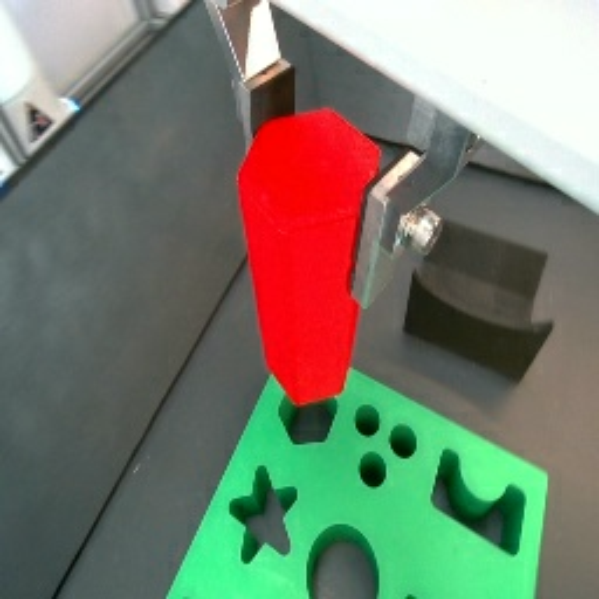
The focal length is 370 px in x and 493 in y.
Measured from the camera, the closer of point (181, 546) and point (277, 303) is point (277, 303).
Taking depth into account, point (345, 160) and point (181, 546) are 31 centimetres apart.
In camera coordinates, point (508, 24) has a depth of 6 centimetres.
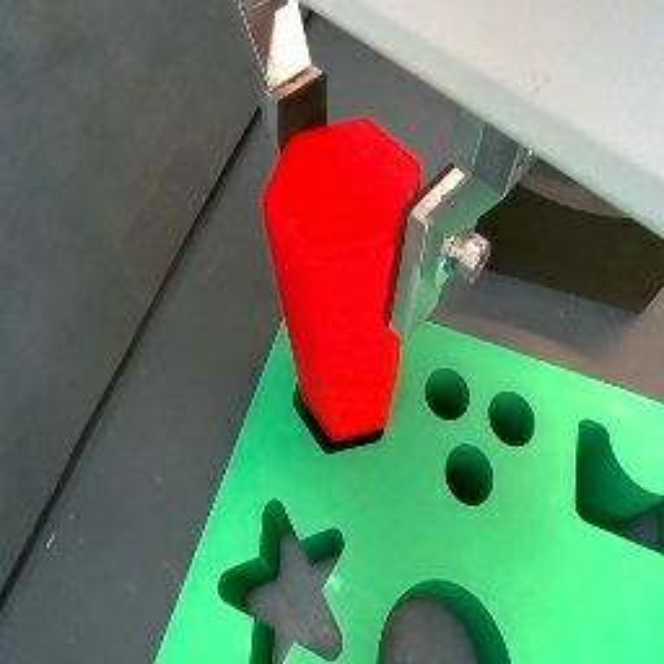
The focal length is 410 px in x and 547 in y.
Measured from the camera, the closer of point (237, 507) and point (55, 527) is point (237, 507).
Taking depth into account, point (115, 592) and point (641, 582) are 25 centimetres apart.
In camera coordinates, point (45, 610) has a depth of 22 centimetres.
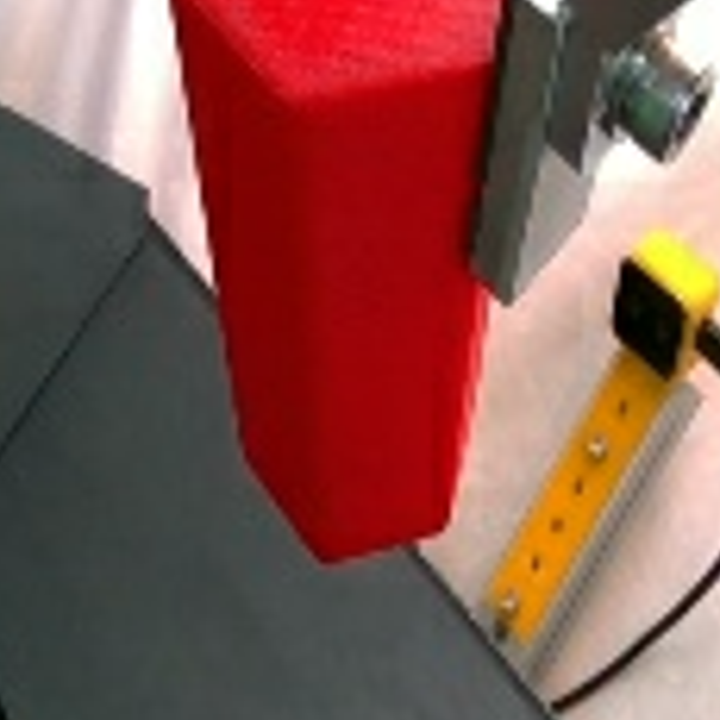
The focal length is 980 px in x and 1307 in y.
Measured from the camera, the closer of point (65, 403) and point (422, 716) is point (422, 716).
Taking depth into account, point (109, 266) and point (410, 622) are 27 centimetres apart.
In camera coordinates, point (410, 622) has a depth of 49 centimetres.
